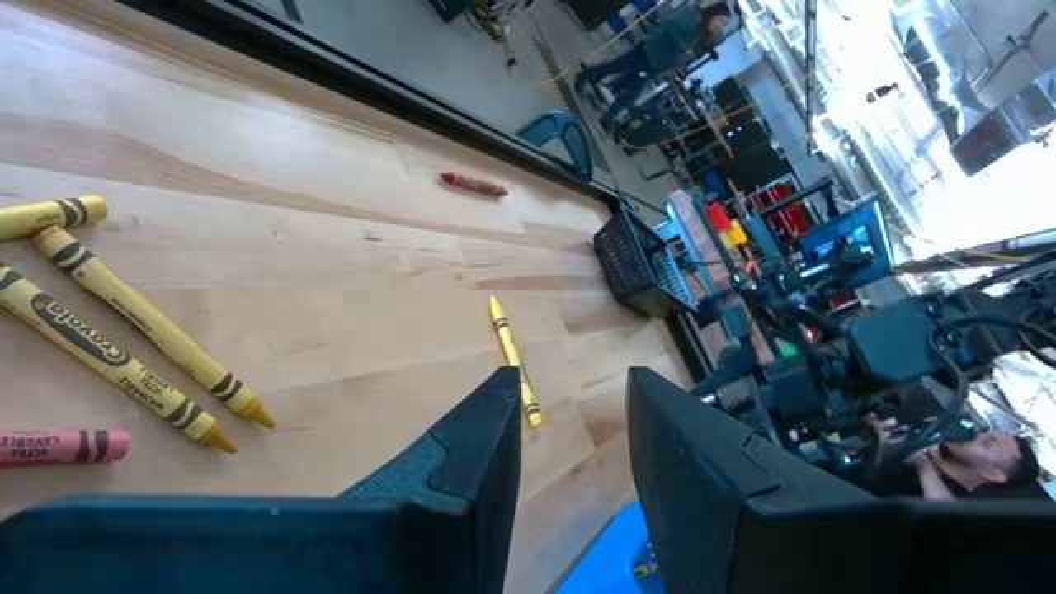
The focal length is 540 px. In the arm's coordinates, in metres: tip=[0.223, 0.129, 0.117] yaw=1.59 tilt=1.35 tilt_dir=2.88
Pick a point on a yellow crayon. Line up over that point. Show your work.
Yellow crayon: at (78, 263)
Going straight down, the gripper lands at: (218, 571)
Offset right in the image ~ -0.085 m
Offset up in the image ~ 0.063 m
Image right, in the arm's axes = (cos(yaw), sin(yaw)) = (cos(1.59), sin(1.59)) = (-0.019, 1.000)
Image up, in the arm's axes = (-sin(yaw), cos(yaw)) = (-1.000, -0.019)
Move = offset right * image right + offset up * image up = -0.085 * (-0.019, 1.000) + 0.063 * (-1.000, -0.019) = (-0.061, -0.086) m
New position = tip + move = (0.223, 0.129) + (-0.061, -0.086) = (0.162, 0.043) m
Length of the move = sqrt((-0.061)**2 + (-0.086)**2) = 0.105 m
Lined up to begin with (within 0.02 m)? 0.105 >= 0.02, so no
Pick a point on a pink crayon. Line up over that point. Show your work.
Pink crayon: at (27, 446)
Going straight down, the gripper lands at: (218, 571)
Offset right in the image ~ -0.063 m
Offset up in the image ~ 0.008 m
Image right, in the arm's axes = (cos(yaw), sin(yaw)) = (cos(1.59), sin(1.59)) = (-0.019, 1.000)
Image up, in the arm's axes = (-sin(yaw), cos(yaw)) = (-1.000, -0.019)
Move = offset right * image right + offset up * image up = -0.063 * (-0.019, 1.000) + 0.008 * (-1.000, -0.019) = (-0.007, -0.063) m
New position = tip + move = (0.223, 0.129) + (-0.007, -0.063) = (0.216, 0.066) m
Length of the move = sqrt((-0.007)**2 + (-0.063)**2) = 0.063 m
Lined up to begin with (within 0.02 m)? 0.063 >= 0.02, so no
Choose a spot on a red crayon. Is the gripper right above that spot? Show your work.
Red crayon: at (456, 180)
Going straight down, the gripper lands at: (218, 571)
Offset right in the image ~ 0.045 m
Offset up in the image ~ 0.304 m
Image right, in the arm's axes = (cos(yaw), sin(yaw)) = (cos(1.59), sin(1.59)) = (-0.019, 1.000)
Image up, in the arm's axes = (-sin(yaw), cos(yaw)) = (-1.000, -0.019)
Move = offset right * image right + offset up * image up = 0.045 * (-0.019, 1.000) + 0.304 * (-1.000, -0.019) = (-0.305, 0.039) m
New position = tip + move = (0.223, 0.129) + (-0.305, 0.039) = (-0.082, 0.168) m
Length of the move = sqrt((-0.305)**2 + 0.039**2) = 0.307 m
Lined up (within 0.02 m)? 0.307 >= 0.02, so no
